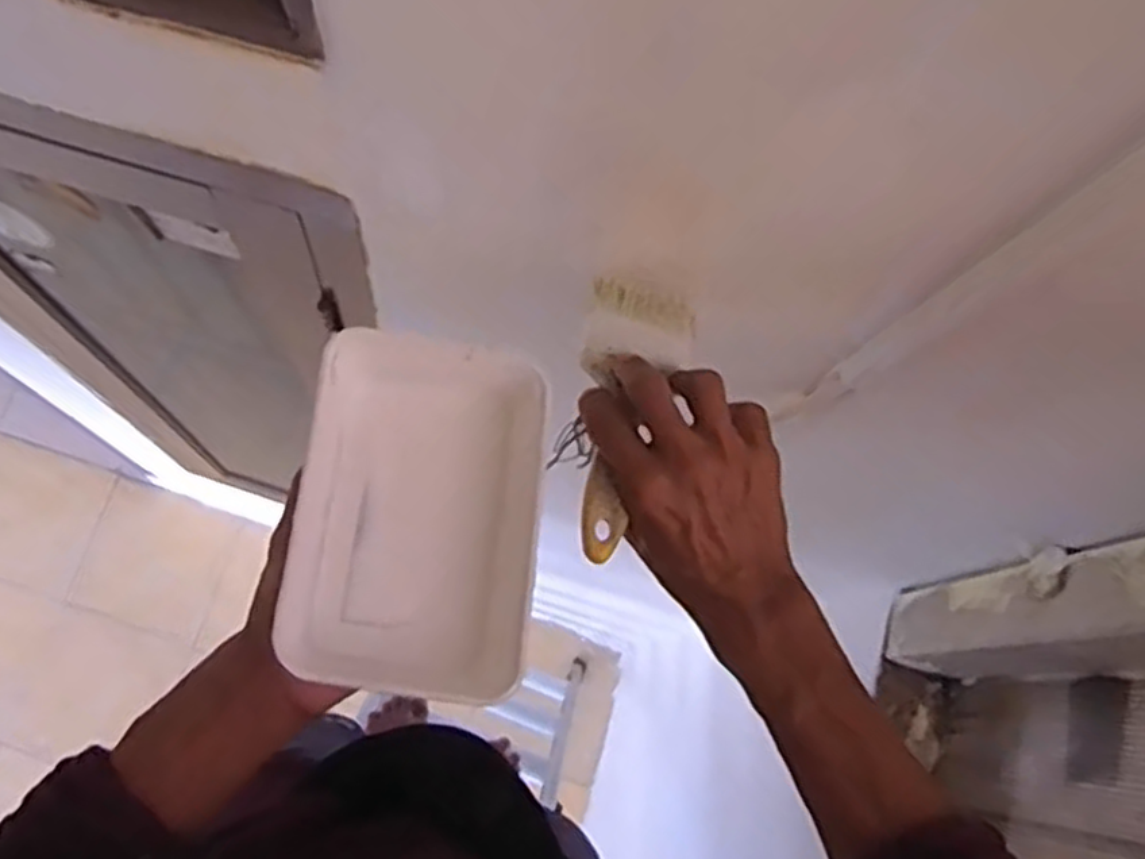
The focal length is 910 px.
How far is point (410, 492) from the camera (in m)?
0.420
